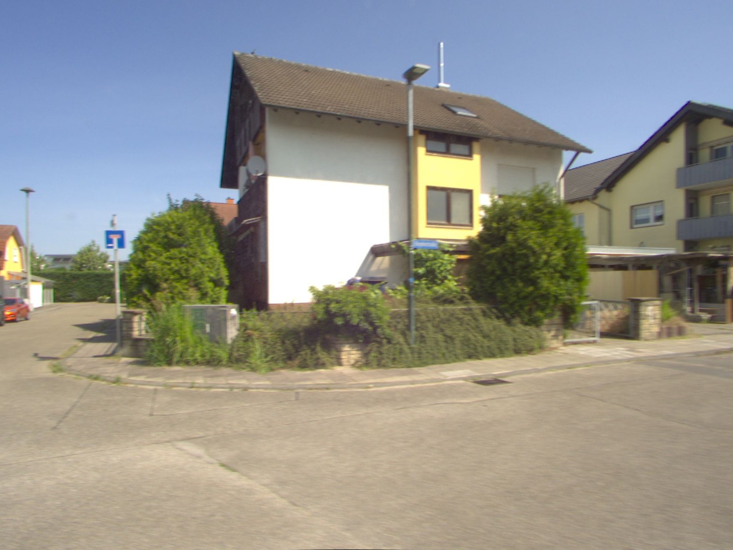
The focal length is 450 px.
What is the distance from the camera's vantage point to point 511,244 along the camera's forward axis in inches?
369

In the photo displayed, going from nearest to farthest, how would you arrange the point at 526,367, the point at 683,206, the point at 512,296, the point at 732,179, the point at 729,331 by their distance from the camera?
the point at 526,367 → the point at 512,296 → the point at 729,331 → the point at 732,179 → the point at 683,206

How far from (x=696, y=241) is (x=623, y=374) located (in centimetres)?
2418

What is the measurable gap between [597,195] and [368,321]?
27.0m

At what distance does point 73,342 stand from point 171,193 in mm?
8912

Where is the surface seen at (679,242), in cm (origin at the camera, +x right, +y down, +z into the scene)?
(1781, -176, 2646)

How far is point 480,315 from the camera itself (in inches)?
367

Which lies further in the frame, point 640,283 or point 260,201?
point 640,283

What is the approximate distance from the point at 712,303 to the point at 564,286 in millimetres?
11339

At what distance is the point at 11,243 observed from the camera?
46.6 meters

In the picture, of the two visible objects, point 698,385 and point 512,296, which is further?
point 512,296

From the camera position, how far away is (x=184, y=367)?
27.1 feet

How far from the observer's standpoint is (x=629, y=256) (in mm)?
21296

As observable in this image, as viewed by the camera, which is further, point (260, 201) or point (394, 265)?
point (394, 265)

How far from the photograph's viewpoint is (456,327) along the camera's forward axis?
28.9ft

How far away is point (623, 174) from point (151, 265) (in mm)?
28368

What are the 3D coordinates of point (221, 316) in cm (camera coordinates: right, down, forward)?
(-281, 78, 854)

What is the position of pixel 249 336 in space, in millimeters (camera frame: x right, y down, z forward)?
(-2261, 1147, 8572)

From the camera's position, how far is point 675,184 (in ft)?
87.9

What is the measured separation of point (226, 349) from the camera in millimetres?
8367

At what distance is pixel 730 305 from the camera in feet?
50.8

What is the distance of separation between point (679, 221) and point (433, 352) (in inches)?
980

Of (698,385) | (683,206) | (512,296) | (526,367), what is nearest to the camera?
(698,385)
